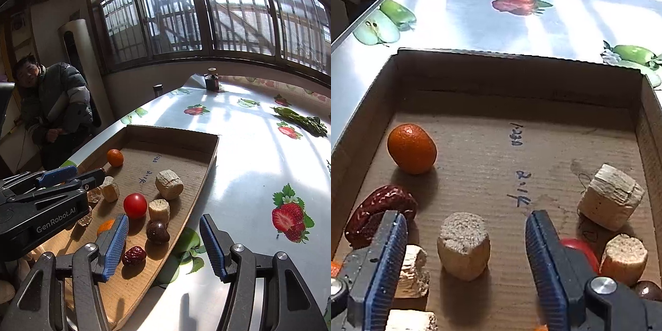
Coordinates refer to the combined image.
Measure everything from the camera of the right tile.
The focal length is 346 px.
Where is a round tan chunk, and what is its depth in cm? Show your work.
Location: (464, 245)
Edge pixels: (437, 247), (490, 247)
Apparent size = 490 - 437 = 53 px
Actual size ~ 2.5 cm
Distance from the camera = focal length * actual size / apparent size = 346 * 2.5 / 53 = 16.3 cm
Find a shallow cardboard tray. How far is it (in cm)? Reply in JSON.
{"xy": [654, 132], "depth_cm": 21.6}
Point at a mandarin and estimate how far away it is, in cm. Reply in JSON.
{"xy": [413, 148], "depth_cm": 20.8}
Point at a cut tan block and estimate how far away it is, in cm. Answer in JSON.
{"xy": [413, 276], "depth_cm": 15.1}
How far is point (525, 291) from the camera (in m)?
0.165
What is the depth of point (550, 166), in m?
0.225
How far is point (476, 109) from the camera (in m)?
0.266
